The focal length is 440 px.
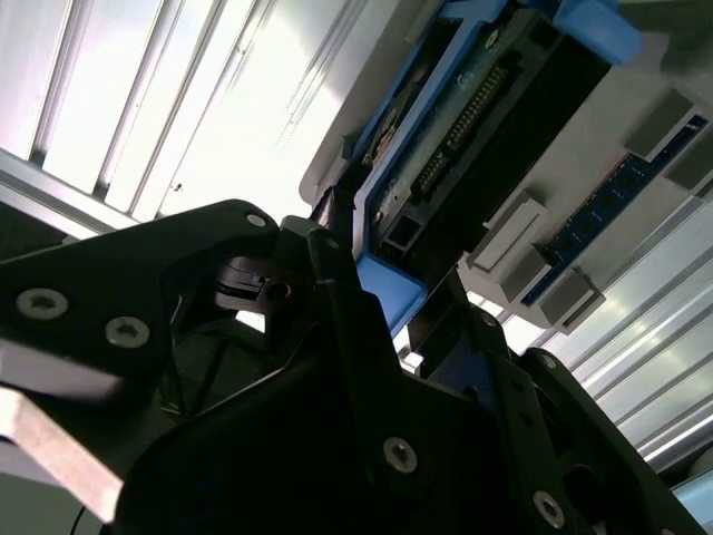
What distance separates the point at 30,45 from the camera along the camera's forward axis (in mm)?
239

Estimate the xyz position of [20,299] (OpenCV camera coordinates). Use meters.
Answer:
(-0.049, 0.005, 0.063)

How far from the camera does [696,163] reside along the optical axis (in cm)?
25.0

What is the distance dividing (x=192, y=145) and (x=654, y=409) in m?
0.415

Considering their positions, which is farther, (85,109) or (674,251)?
(674,251)

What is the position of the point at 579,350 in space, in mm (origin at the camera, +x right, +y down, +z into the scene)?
(174, 67, 340)

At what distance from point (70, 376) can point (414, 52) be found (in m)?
0.210

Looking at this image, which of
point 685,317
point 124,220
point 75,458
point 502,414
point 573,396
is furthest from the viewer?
point 685,317

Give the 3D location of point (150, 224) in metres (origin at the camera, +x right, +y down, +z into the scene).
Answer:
(-0.042, -0.008, 0.091)

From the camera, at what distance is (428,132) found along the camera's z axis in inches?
5.44

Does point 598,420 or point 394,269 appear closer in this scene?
point 598,420

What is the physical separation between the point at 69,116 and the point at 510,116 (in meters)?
0.262

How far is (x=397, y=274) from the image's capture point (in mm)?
125

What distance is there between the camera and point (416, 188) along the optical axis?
129 mm

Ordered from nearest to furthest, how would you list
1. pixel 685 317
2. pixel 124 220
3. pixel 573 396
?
pixel 573 396 < pixel 124 220 < pixel 685 317

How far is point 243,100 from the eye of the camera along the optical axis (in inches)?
9.96

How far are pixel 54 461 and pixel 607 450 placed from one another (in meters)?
0.105

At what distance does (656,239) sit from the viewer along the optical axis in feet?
0.943

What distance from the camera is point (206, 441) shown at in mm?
62

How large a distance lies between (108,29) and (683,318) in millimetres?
419

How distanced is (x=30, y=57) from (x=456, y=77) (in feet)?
0.799

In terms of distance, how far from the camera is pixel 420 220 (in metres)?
0.125
